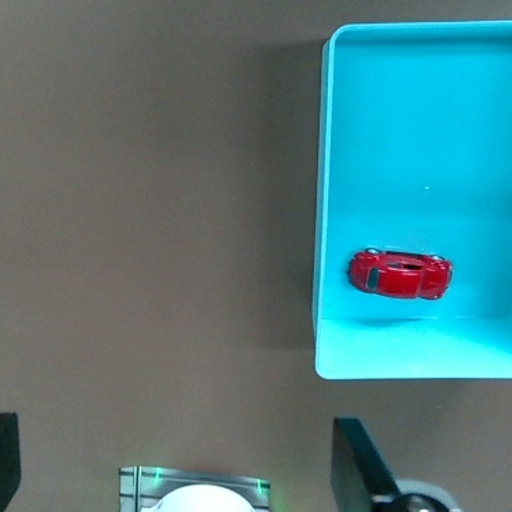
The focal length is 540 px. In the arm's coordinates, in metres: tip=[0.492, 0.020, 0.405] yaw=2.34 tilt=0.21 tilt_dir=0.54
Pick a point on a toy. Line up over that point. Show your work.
Toy: at (401, 276)
Spot straight below the gripper: (219, 167)
Error right in the picture: about 0.184 m
Error up in the picture: about -0.106 m
Picture right, in the arm's axes = (cos(yaw), sin(yaw)) = (cos(2.34), sin(2.34)) = (-0.696, 0.718)
Picture up, in the arm's axes = (-sin(yaw), cos(yaw)) = (-0.718, -0.696)
Move = error right * picture right + error up * picture up = 0.184 * (-0.696, 0.718) + (-0.106) * (-0.718, -0.696) = (-0.052, 0.206) m
New position = tip + move = (0.492, 0.020) + (-0.052, 0.206) = (0.440, 0.226) m
Distance to move = sqrt((-0.052)^2 + 0.206^2) = 0.212 m
Lined up to begin with (within 0.02 m)? 0.212 >= 0.02, so no
